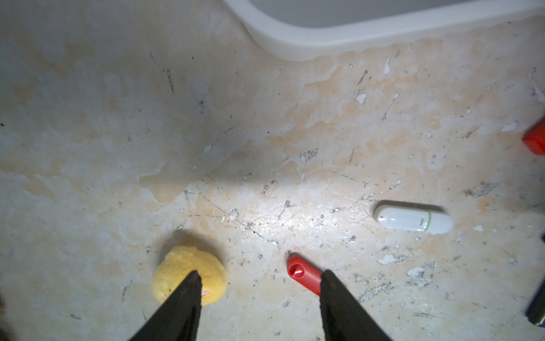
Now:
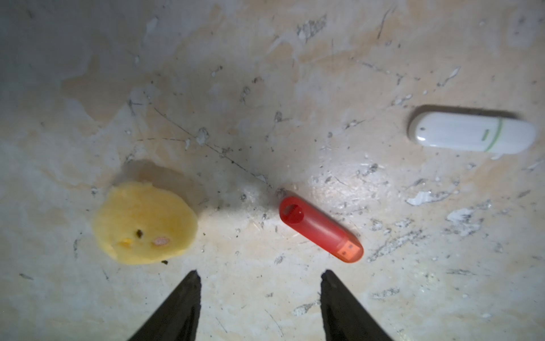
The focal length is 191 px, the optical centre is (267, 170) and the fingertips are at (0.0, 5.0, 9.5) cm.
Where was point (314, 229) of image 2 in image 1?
[312, 282]
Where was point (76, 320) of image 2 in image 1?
out of view
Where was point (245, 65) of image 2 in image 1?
[266, 173]
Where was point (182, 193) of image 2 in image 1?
[216, 254]
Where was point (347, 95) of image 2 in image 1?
[332, 192]
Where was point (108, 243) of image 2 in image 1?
[163, 293]
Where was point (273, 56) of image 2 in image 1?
[284, 169]
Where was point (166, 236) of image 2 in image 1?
[208, 289]
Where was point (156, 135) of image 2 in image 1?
[201, 213]
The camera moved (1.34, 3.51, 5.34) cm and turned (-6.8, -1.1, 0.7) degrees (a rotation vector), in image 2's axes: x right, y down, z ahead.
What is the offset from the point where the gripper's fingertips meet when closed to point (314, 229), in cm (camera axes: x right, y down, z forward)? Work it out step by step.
Match in image 1: (312, 282)
Lens distortion: small, but non-square pixels can throw off triangulation
Depth by eye: about 12.0 cm
Right of the camera: about 3.0 cm
Down from the camera: about 3.5 cm
From the fingertips = (right, down, depth) - fingertips = (3.0, 3.5, 12.0) - (0.0, 5.0, 9.5) = (3.0, -1.5, 2.5) cm
Would the fingertips close on that exact spot? no
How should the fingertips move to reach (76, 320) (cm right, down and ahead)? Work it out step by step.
Match in image 1: out of view, so can't triangulate
Depth by eye: about 17.5 cm
Right of the camera: about -17.6 cm
Down from the camera: about 12.9 cm
From the fingertips = (right, down, depth) - fingertips = (-17.6, 12.9, 17.5) - (0.0, 5.0, 9.5) = (-17.6, 7.9, 8.0) cm
Would the fingertips close on that exact spot? no
